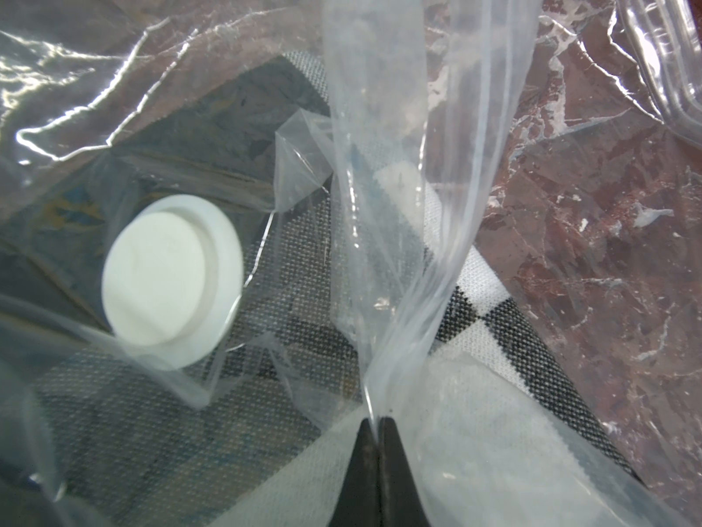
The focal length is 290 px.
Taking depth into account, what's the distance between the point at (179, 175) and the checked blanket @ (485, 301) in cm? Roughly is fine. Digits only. 17
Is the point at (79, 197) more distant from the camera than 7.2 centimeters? yes
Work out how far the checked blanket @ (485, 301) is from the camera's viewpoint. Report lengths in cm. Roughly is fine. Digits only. 14
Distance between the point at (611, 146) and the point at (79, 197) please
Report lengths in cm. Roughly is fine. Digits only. 29
